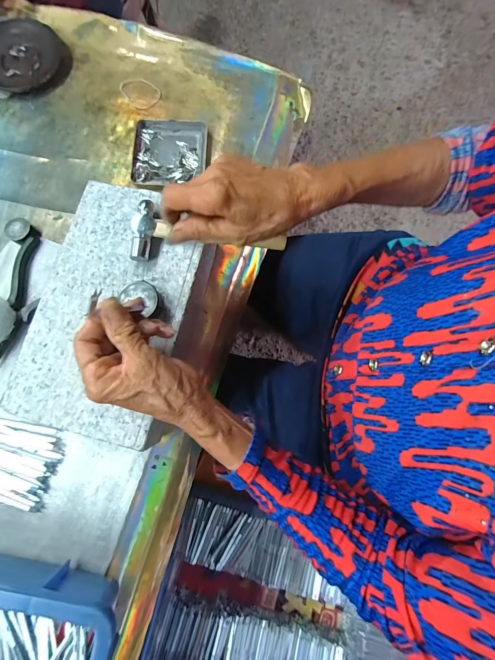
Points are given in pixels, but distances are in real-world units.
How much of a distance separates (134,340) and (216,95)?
0.40 metres

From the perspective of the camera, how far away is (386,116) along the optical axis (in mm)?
1052

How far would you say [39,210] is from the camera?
1.366 ft

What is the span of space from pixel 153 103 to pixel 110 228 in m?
0.24

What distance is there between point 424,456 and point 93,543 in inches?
13.03

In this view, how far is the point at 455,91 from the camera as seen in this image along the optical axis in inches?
41.79

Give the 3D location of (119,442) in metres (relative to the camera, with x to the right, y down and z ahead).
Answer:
(-0.114, 0.098, 0.303)

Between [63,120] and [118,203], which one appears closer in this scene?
[118,203]

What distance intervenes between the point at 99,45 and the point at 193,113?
0.614 feet

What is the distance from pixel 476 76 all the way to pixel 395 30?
32.4cm

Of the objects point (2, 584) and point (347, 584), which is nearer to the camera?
point (347, 584)

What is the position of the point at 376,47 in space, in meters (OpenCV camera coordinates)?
(0.447, -0.981, 1.088)

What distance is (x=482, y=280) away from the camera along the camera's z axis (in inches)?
8.81

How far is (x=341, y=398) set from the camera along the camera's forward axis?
14.33 inches

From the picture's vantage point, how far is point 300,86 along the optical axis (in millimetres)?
450

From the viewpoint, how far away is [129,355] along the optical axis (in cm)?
24.4

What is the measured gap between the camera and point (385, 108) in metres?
1.05

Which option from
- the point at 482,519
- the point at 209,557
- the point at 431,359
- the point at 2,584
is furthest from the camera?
the point at 209,557

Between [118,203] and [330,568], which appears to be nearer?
[330,568]

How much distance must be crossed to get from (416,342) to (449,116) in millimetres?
1182

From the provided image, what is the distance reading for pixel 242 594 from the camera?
2.058 ft

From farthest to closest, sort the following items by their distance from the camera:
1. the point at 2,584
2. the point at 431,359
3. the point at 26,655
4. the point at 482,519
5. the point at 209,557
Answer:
1. the point at 209,557
2. the point at 26,655
3. the point at 2,584
4. the point at 431,359
5. the point at 482,519

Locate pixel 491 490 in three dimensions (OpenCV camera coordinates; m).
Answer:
(0.133, 0.086, 0.193)
